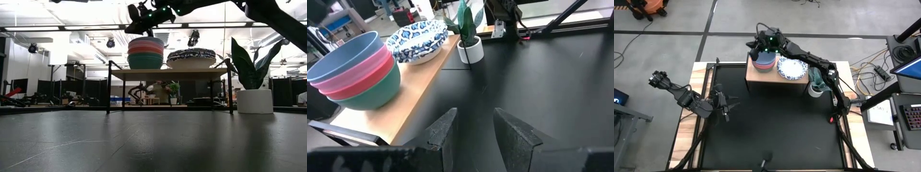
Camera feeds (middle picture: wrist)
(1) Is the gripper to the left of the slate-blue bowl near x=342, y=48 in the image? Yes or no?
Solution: No.
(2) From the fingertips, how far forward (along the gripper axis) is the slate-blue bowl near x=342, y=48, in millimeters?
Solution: 261 millimeters.
